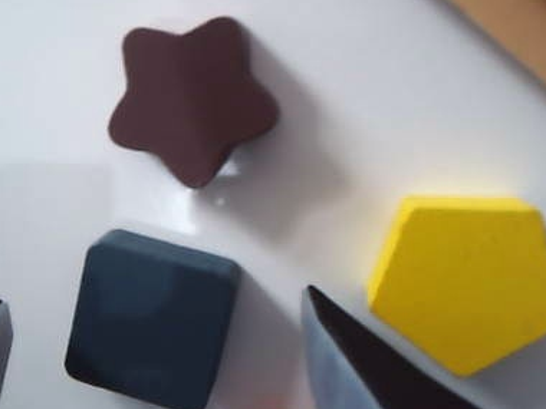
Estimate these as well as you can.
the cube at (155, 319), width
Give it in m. Around 0.034 m, I'd say.
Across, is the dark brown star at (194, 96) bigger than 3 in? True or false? false
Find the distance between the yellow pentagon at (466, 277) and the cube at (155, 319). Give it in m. 0.063 m or so.
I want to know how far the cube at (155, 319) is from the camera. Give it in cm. It's roughly 14.0 cm from the lens.
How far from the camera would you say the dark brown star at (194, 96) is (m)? Maybe 0.130 m.
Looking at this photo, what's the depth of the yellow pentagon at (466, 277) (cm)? I'd estimate 12.5 cm.
